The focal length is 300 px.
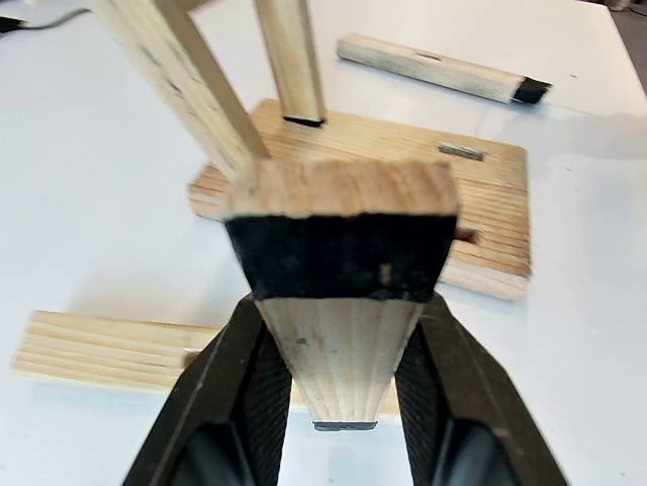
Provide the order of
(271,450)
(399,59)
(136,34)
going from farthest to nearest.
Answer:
(399,59)
(136,34)
(271,450)

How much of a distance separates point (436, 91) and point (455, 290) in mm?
256

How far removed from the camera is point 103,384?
158mm

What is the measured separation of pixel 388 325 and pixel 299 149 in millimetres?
233

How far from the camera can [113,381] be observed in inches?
6.23

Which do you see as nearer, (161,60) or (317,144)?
(161,60)

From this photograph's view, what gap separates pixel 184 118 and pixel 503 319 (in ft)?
0.723

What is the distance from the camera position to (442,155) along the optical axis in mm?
255

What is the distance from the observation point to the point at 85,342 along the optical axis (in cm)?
16.7

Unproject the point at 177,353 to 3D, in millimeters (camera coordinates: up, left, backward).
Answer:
(-49, 83, -165)

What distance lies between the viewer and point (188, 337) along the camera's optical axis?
17.0 cm

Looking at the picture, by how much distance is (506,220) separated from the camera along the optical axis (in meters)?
0.214

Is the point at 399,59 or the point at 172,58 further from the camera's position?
the point at 399,59

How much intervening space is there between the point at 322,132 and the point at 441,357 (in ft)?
0.828

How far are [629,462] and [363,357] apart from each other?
0.583 ft

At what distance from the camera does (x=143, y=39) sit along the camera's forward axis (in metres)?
0.132

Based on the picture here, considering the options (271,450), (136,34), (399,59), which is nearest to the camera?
(271,450)

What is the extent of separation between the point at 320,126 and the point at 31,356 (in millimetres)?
255

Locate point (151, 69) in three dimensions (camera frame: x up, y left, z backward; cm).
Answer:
(9.1, 8.5, -14.4)

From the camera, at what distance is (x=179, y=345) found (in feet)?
0.549

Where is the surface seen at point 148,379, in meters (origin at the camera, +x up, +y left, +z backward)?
(-0.060, 0.095, -0.158)

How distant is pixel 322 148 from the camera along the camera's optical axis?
0.862 ft

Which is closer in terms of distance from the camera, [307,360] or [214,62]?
[307,360]
